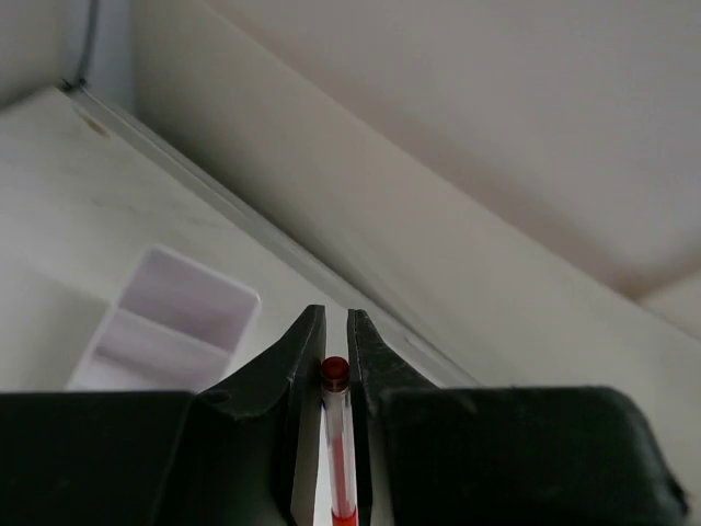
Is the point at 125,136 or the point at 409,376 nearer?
the point at 409,376

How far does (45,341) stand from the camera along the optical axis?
363mm

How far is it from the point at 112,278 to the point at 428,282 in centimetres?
35.5

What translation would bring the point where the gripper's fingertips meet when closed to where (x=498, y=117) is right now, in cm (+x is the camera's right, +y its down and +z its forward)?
(13.5, -15.0, 22.8)

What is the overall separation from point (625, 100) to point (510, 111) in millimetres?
85

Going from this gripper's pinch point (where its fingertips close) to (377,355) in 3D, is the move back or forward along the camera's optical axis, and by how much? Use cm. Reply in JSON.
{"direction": "back", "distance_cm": 5.2}

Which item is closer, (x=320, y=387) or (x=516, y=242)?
(x=320, y=387)

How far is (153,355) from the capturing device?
13.75 inches

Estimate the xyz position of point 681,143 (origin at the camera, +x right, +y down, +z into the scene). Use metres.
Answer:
(0.256, -0.099, 0.331)

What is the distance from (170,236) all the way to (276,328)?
15.5 cm

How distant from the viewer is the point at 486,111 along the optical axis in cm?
37.8

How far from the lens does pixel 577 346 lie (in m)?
0.516

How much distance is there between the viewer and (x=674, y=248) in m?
0.392

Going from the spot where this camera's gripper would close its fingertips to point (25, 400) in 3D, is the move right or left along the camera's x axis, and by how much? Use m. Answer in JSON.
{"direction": "left", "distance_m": 0.020}

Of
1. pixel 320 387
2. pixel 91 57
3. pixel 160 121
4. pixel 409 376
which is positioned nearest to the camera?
pixel 409 376

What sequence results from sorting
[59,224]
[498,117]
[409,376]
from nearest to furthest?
[409,376], [498,117], [59,224]

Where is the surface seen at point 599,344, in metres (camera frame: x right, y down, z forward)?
(0.289, 0.088, 0.498)

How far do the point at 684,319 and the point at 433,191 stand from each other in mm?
285

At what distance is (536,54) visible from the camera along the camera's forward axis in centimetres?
33.2

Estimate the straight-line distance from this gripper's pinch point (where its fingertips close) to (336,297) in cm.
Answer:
41.7

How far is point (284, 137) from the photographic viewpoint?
48.9cm

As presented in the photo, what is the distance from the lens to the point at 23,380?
345 millimetres

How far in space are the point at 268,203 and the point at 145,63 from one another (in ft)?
0.739

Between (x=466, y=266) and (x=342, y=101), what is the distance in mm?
228

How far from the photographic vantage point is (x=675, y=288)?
1.358ft

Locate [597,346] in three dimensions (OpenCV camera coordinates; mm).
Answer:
(289, 92, 503)

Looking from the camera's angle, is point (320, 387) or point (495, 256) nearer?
point (320, 387)
